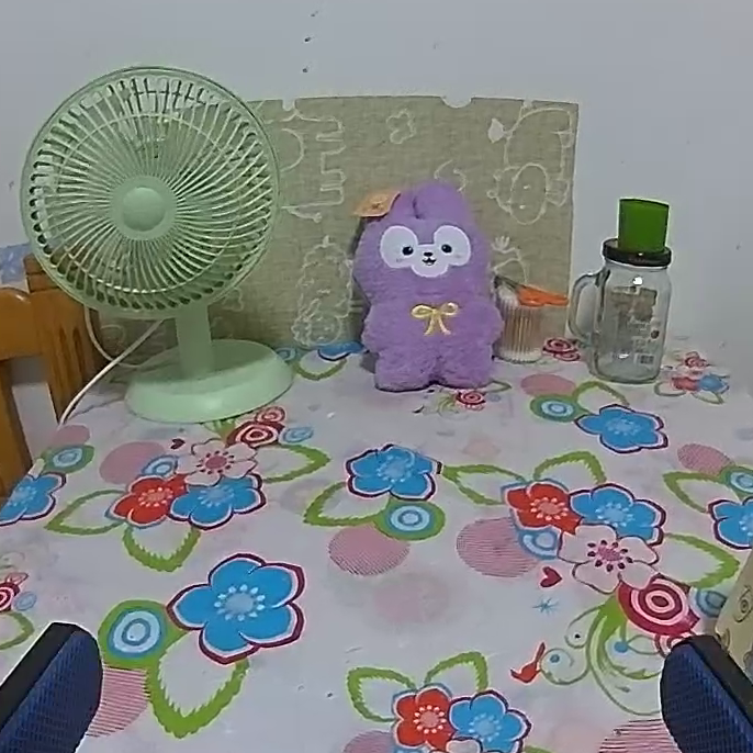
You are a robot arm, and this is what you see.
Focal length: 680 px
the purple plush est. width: 13.0 centimetres.
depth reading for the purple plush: 66.2 centimetres.
